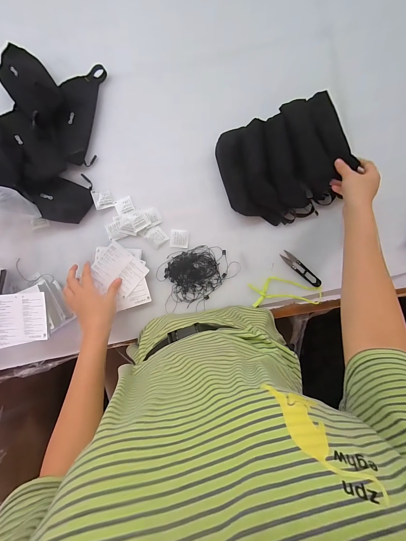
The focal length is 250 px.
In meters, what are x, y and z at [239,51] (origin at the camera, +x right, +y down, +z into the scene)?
(0.080, -0.488, 0.556)

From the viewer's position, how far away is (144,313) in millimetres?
561

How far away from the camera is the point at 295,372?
1.351 feet

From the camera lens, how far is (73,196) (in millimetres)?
559

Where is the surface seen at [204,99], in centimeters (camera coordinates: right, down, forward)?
(0.3, -40.2, 58.8)

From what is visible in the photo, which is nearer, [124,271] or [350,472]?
[350,472]

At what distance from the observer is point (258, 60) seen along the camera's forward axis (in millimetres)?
556

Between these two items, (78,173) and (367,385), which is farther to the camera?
(78,173)

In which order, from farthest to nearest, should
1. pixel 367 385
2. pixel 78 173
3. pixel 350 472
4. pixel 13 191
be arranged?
pixel 78 173
pixel 13 191
pixel 367 385
pixel 350 472

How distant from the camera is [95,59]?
0.559 m

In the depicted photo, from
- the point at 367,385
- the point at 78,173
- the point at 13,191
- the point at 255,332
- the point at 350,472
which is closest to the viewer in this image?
the point at 350,472

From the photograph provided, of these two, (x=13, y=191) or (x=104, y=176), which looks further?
(x=104, y=176)

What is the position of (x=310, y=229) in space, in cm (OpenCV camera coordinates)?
(23.6, -9.1, 54.6)

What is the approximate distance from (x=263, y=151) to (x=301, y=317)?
0.477 m

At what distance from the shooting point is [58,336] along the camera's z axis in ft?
1.991

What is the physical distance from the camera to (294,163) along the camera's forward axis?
486mm

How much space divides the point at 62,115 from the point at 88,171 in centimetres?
12.1

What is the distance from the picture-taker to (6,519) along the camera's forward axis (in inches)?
9.42

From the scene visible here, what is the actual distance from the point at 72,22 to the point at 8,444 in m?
1.207

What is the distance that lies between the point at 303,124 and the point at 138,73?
38.9 cm

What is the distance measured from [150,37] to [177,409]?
0.733 m

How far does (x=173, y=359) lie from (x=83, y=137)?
524mm

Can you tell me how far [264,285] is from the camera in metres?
0.546
